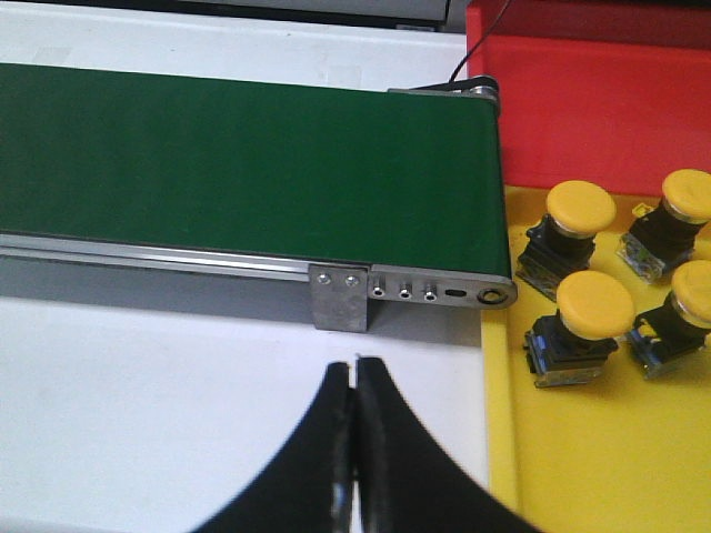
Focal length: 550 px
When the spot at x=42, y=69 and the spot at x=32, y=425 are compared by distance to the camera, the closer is the spot at x=32, y=425.
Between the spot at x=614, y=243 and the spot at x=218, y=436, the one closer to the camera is the spot at x=218, y=436.
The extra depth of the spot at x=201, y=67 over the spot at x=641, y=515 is 24 centimeters.
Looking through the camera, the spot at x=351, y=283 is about 30 centimeters away.
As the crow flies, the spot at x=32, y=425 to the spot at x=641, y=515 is 34 centimeters.
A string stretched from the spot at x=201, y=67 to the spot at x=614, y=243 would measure 39 centimeters.
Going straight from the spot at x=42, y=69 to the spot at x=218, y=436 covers 29 centimeters.
